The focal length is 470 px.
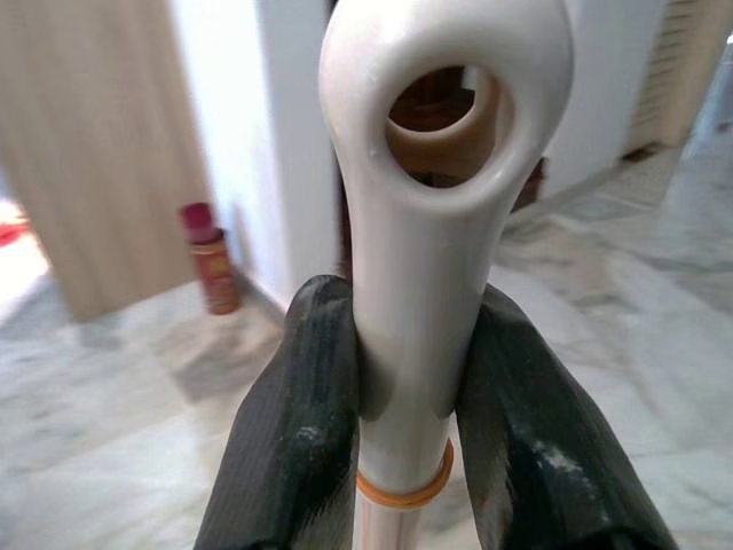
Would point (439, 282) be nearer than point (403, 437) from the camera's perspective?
Yes

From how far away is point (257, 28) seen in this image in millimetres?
805

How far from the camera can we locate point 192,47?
101.9cm

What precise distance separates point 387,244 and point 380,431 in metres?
0.04

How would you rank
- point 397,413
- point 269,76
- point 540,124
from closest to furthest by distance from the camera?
point 540,124, point 397,413, point 269,76

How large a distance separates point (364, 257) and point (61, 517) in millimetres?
1053

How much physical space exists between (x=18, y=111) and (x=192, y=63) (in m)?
0.36

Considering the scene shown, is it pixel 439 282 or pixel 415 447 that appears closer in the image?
pixel 439 282

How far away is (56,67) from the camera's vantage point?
0.96 meters

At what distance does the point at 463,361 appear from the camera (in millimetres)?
78

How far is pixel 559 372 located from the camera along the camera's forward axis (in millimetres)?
67

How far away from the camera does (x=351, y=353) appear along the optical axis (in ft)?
0.23

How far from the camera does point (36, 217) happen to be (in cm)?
106.5

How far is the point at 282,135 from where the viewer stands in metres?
0.91

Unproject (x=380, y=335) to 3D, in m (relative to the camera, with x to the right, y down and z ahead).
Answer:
(0.001, 0.009, 0.073)

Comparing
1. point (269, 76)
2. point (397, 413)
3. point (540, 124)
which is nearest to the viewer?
point (540, 124)

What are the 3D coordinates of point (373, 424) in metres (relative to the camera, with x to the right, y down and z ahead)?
(0.000, 0.028, 0.088)

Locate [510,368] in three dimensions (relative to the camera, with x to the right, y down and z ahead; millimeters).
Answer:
(20, 14, 68)

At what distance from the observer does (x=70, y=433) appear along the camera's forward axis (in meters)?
0.96

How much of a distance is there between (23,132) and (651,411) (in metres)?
1.45

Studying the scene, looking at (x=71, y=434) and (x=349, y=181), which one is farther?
(x=71, y=434)
